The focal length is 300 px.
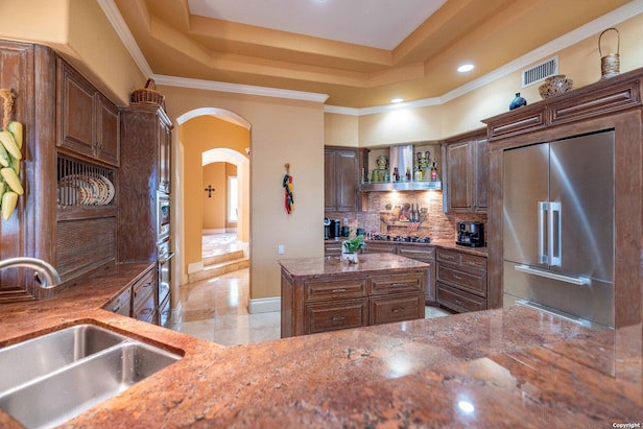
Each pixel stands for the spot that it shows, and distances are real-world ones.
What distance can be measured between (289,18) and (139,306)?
10.0 feet

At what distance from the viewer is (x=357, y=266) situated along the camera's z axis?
266cm

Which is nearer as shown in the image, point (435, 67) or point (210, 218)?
point (435, 67)

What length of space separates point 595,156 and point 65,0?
3739mm

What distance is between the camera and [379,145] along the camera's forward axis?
503 centimetres

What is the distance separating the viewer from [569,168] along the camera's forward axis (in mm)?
2456

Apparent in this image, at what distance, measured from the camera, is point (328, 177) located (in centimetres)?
495

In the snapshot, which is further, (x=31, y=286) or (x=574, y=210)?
(x=574, y=210)

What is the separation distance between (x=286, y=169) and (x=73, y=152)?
2.48 meters

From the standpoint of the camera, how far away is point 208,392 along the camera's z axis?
29.6 inches

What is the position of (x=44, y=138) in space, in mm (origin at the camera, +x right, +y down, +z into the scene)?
(-1645, -453, 1794)

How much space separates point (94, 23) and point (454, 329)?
9.75ft

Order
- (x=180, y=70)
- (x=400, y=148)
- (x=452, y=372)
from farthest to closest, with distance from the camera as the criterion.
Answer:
(x=400, y=148)
(x=180, y=70)
(x=452, y=372)

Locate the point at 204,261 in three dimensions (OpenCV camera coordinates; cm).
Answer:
(-242, 97, 624)

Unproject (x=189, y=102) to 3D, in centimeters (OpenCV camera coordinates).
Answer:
(-168, -143, 384)

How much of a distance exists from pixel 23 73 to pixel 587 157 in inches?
152

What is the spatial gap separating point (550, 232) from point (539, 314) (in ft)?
5.04

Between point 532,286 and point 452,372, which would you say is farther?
point 532,286

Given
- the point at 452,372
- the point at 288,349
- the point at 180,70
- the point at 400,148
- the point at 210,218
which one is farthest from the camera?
the point at 210,218

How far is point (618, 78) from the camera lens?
212 cm

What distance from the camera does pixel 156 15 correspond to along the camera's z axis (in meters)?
2.80

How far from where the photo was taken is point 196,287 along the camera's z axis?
5393mm

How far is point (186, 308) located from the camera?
4283mm
